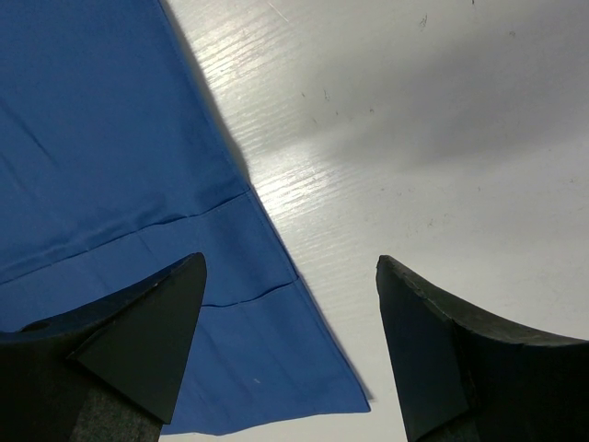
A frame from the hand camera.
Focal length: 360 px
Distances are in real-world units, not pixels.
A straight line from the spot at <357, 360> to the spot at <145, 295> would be 0.196 meters long.
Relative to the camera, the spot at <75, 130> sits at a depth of 0.200 meters.
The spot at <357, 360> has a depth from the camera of 0.257 meters.
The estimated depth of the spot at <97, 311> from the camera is 0.086 meters.
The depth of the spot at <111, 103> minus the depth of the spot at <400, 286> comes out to 0.077 meters.
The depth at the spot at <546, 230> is 0.191 meters.
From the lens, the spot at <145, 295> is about 0.099 meters away.
